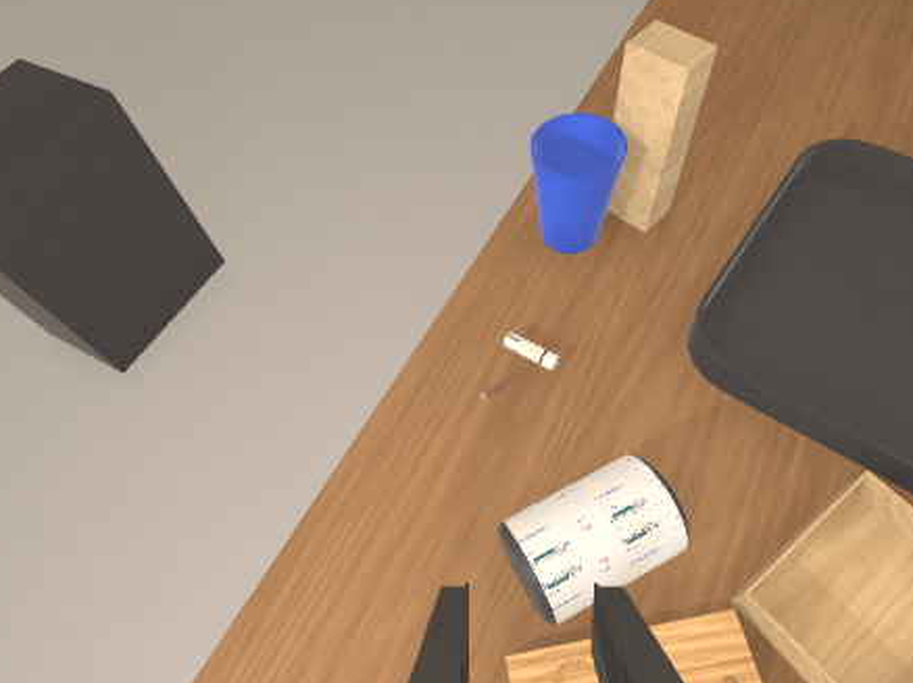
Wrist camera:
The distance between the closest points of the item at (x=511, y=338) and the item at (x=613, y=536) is 10.5 centimeters.
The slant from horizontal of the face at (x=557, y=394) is 0°.
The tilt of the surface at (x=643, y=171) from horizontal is 90°.
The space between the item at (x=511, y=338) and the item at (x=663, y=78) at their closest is 16.9 centimeters.
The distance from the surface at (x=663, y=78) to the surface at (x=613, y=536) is 33.9 centimeters.
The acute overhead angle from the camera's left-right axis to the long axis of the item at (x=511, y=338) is 34°.
